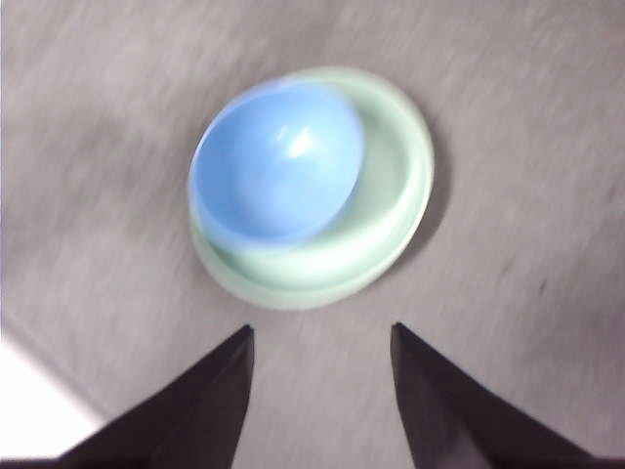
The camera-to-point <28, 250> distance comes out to 17.9 in.
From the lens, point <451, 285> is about 12.3 in away.
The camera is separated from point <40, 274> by 17.3 in.
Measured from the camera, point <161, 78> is 18.8 in away.
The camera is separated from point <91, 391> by 14.9 in.
